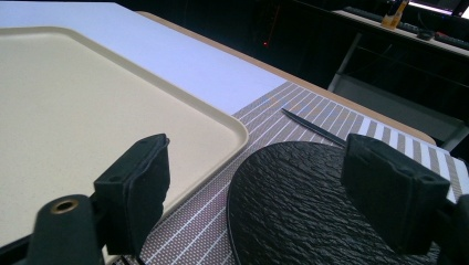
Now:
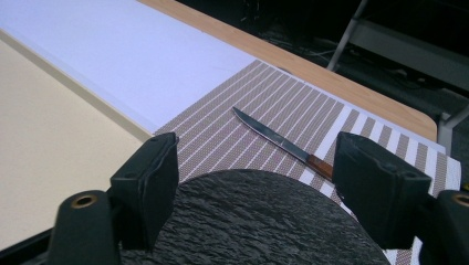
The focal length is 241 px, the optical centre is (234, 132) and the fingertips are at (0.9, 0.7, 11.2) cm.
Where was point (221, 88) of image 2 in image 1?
[269, 95]
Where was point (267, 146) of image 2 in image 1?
[315, 135]
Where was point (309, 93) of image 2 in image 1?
[335, 106]
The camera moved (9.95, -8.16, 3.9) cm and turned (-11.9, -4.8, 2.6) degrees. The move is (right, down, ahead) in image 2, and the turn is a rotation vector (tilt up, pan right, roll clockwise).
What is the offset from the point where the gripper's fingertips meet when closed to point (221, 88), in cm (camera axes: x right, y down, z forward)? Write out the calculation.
Match in image 1: (269, 95)
Lens distortion: small
Corrected for the turn = (269, 95) rotated by (11.9, 4.8, -2.6) degrees = (290, 38)
Disparity in x = 290 - 221 = 69 px
Pixels from centre = 290 - 234 = 56 px
Depth = (focal length · move right - pixels from centre · move ahead) / disparity = (241 · 9.95 - 56 · 3.9) / 69 = (2397.95 - 218.4) / 69 = 2179.55 / 69 = 31.6 cm
Right of the camera = (x - centre x) · depth / focal length = (221 - 234) · 31.6 / 241 = -1.7 cm
Down from the camera = (y - centre y) · depth / focal length = (88 - 132) · 31.6 / 241 = -5.8 cm
Offset = (right, down, depth) - fingertips = (-1.7, -5.8, 31.6) - (0.9, 0.7, 11.2) = (-2.6, -6.5, 20.4) cm
If I closed now, would that point be between the fingertips? no
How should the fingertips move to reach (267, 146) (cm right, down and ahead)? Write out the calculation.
Match in image 1: (315, 135)
Lens distortion: small
Corrected for the turn = (315, 135) rotated by (11.9, 4.8, -2.6) degrees = (339, 79)
Disparity in x = 339 - 267 = 72 px
Pixels from centre = 339 - 234 = 105 px
Depth = (focal length · move right - pixels from centre · move ahead) / disparity = (241 · 9.95 - 105 · 3.9) / 72 = (2397.95 - 409.5) / 72 = 1988.45 / 72 = 27.6 cm
Right of the camera = (x - centre x) · depth / focal length = (267 - 234) · 27.6 / 241 = 3.8 cm
Down from the camera = (y - centre y) · depth / focal length = (146 - 132) · 27.6 / 241 = 1.6 cm
Offset = (right, down, depth) - fingertips = (3.8, 1.6, 27.6) - (0.9, 0.7, 11.2) = (2.9, 0.9, 16.4) cm
If I closed now, would that point be between the fingertips? no
